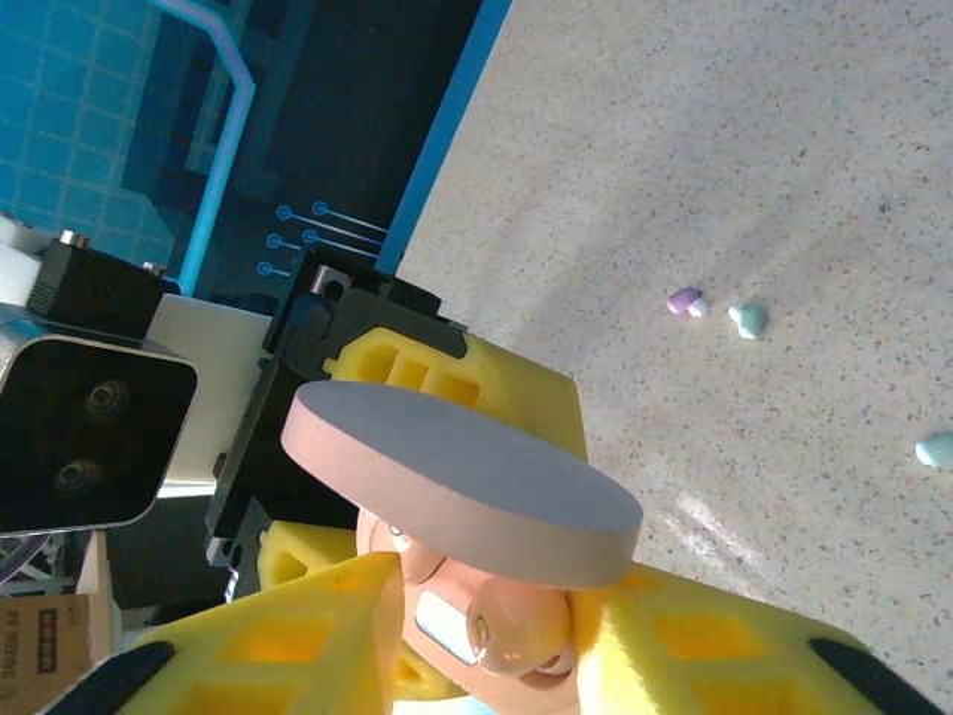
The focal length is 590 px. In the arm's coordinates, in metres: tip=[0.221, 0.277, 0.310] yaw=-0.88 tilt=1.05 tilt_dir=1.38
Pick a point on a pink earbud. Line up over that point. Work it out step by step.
Pink earbud: at (517, 621)
Going straight down, the gripper lands at: (510, 578)
Offset right in the picture ≈ 0.000 m
Offset up in the picture ≈ -0.006 m
Picture right, in the arm's axes = (cos(yaw), sin(yaw)) = (cos(-0.88), sin(-0.88)) = (0.637, -0.771)
Picture up, in the arm's axes = (-sin(yaw), cos(yaw)) = (0.771, 0.637)
Move = offset right · picture right + offset up · picture up = 0.000 · (0.637, -0.771) + (-0.006) · (0.771, 0.637) = (-0.005, -0.004) m
Target = tip + move = (0.221, 0.277) + (-0.005, -0.004) = (0.216, 0.273) m
Length of the move = √((-0.005)² + (-0.004)²) = 0.006 m
Lined up already (within 0.02 m)? 0.006 < 0.02, so yes
